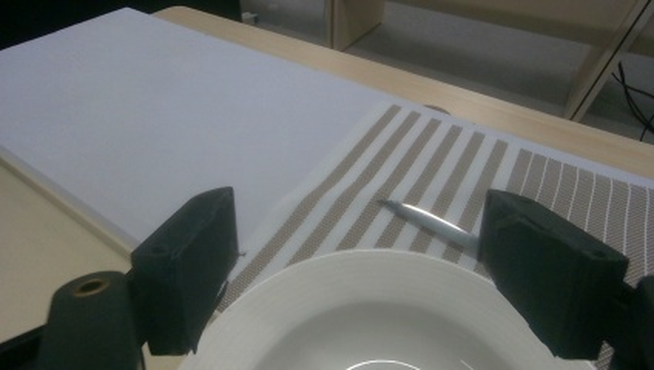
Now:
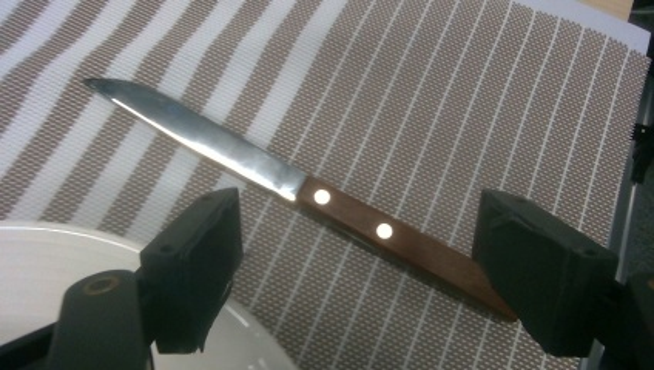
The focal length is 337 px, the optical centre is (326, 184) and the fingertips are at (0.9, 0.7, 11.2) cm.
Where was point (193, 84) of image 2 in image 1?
[436, 207]
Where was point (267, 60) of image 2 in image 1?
[474, 198]
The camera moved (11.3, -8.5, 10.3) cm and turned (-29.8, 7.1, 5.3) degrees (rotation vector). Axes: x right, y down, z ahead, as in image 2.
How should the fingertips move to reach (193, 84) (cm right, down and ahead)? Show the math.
Match in image 1: (436, 207)
Lens distortion: small
Corrected for the turn = (436, 207) rotated by (29.8, -7.1, -5.3) degrees = (393, 13)
Shift in x = 393 − 193 = 200 px
Pixels from centre = 393 − 326 = 67 px
Depth = (focal length × move right − pixels from centre × move ahead) ÷ shift = (337 × 11.3 − 67 × 10.3) ÷ 200 = (3808.1 − 690.1) ÷ 200 = 3118 ÷ 200 = 15.6 cm
Right of the camera = (x − centre x) × depth ÷ focal length = (193 − 326) × 15.6 ÷ 337 = -6.2 cm
Down from the camera = (y − centre y) × depth ÷ focal length = (84 − 184) × 15.6 ÷ 337 = -4.6 cm
Offset = (right, down, depth) − fingertips = (-6.2, -4.6, 15.6) − (0.9, 0.7, 11.2) = (-7.1, -5.3, 4.4) cm
Would closing now pinch that exact spot? no
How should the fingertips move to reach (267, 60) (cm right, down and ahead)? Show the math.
Match in image 1: (474, 198)
Lens distortion: small
Corrected for the turn = (474, 198) rotated by (29.8, -7.1, -5.3) degrees = (434, -1)
Shift in x = 434 − 267 = 167 px
Pixels from centre = 434 − 326 = 108 px
Depth = (focal length × move right − pixels from centre × move ahead) ÷ shift = (337 × 11.3 − 108 × 10.3) ÷ 167 = (3808.1 − 1112.4) ÷ 167 = 2695.7 ÷ 167 = 16.1 cm
Right of the camera = (x − centre x) × depth ÷ focal length = (267 − 326) × 16.1 ÷ 337 = -2.8 cm
Down from the camera = (y − centre y) × depth ÷ focal length = (60 − 184) × 16.1 ÷ 337 = -5.9 cm
Offset = (right, down, depth) − fingertips = (-2.8, -5.9, 16.1) − (0.9, 0.7, 11.2) = (-3.7, -6.6, 4.9) cm
Would closing now pinch that exact spot? no
